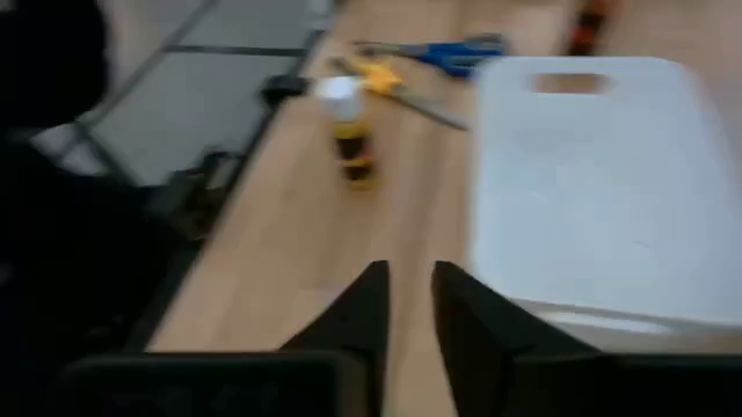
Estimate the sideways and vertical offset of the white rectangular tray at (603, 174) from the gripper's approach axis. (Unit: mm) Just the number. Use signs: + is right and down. 176, 23
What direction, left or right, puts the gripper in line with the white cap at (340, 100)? left
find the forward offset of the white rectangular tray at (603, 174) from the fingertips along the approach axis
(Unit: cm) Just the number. 19.8
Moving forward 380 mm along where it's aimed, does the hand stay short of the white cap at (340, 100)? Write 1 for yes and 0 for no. 0
